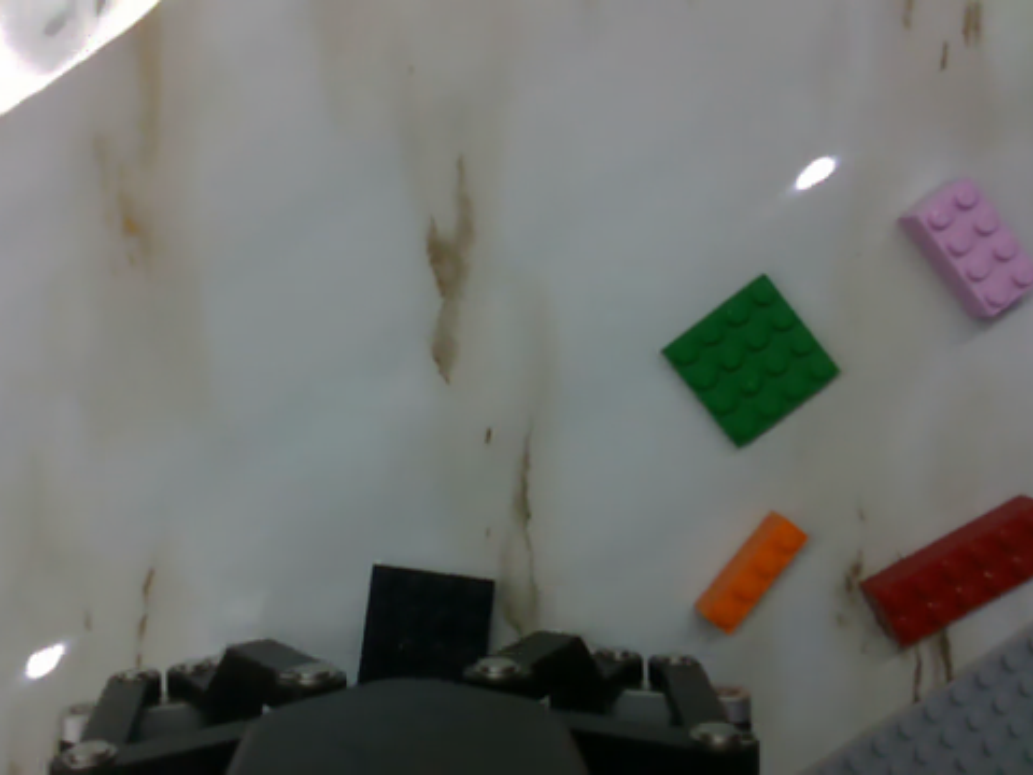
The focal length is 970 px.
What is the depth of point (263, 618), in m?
0.25
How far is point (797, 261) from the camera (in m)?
0.25
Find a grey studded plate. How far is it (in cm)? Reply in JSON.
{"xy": [1019, 700], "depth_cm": 25.3}
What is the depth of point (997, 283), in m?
0.24
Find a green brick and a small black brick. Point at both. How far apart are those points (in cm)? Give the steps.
Green brick: at (752, 360), depth: about 24.6 cm
Small black brick: at (427, 621), depth: about 24.6 cm
Gap across the image: about 10.5 cm
Depth gap = 24.6 - 24.6 = 0.0 cm
Distance = sqrt(gap across the image^2 + depth gap^2) = sqrt(10.5^2 + 0.0^2) = 10.5 cm
